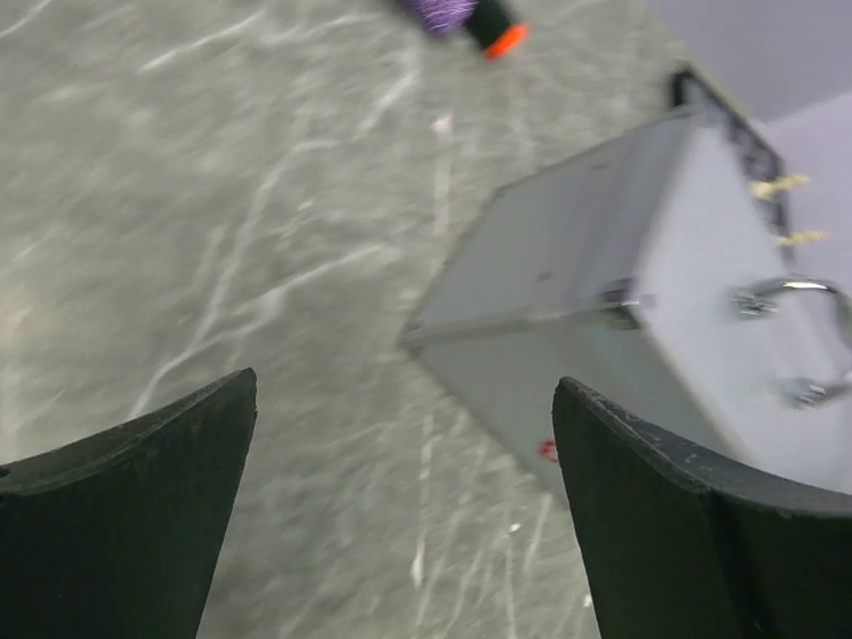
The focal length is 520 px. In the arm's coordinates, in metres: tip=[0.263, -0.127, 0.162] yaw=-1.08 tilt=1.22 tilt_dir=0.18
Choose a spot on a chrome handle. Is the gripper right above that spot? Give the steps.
Chrome handle: at (752, 300)
Spot straight below the gripper: (225, 406)
Offset right in the picture ≈ 0.215 m
Offset up in the picture ≈ 0.060 m
Picture right, in the arm's axes = (cos(yaw), sin(yaw)) = (cos(-1.08), sin(-1.08)) = (0.471, -0.882)
Picture up, in the arm's axes = (-sin(yaw), cos(yaw)) = (0.882, 0.471)
Move = offset right × picture right + offset up × picture up = 0.215 × (0.471, -0.882) + 0.060 × (0.882, 0.471) = (0.154, -0.161) m
New position = tip + move = (0.263, -0.127) + (0.154, -0.161) = (0.417, -0.288) m
Length of the move = √(0.154² + (-0.161)²) = 0.223 m
Lined up (within 0.02 m)? 0.223 ≥ 0.02, so no
